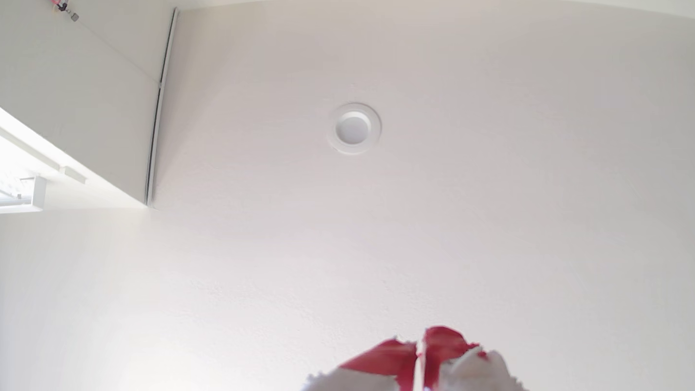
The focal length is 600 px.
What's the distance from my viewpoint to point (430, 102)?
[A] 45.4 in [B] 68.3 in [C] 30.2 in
C
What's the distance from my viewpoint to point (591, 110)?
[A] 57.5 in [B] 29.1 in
B
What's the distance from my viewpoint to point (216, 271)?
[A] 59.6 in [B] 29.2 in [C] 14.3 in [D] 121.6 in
B
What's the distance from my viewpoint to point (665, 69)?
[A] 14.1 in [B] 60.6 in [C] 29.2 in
C
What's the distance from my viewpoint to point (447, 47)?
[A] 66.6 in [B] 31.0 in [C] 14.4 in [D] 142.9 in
B
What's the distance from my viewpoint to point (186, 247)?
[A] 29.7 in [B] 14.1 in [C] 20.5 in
A
